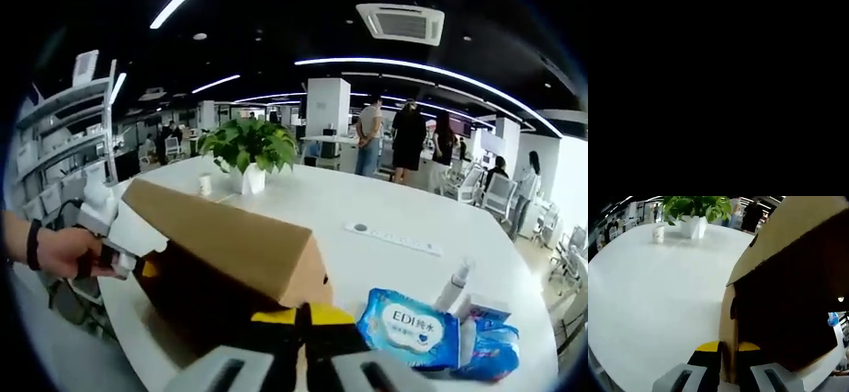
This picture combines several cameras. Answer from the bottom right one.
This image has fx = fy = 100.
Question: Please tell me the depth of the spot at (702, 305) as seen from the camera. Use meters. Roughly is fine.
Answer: 0.20 m.

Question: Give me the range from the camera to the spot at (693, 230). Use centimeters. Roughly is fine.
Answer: 40 cm.

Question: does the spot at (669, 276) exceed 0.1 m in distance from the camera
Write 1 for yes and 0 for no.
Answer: 1

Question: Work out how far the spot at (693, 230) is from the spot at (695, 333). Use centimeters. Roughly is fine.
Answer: 46 cm.

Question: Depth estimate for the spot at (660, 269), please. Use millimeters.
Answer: 249 mm.

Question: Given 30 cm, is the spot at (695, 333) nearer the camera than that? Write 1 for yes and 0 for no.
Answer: 1

